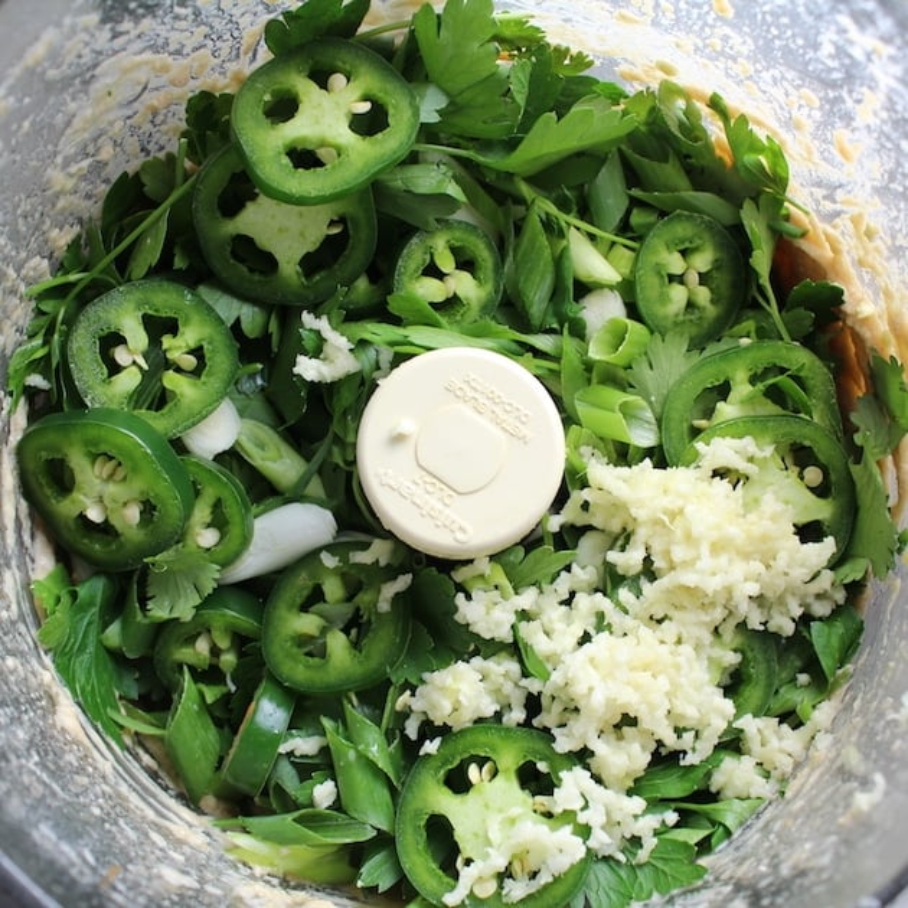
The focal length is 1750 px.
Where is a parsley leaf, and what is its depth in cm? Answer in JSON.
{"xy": [82, 643], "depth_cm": 33.5}
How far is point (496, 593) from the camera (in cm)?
33.7
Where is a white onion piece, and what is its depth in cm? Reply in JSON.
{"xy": [281, 539], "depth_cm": 34.3}
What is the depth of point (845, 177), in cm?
35.8
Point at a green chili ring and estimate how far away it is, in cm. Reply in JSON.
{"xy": [105, 484], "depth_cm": 33.1}
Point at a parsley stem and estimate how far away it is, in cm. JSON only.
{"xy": [130, 238], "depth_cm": 34.4}
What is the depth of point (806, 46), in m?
0.353
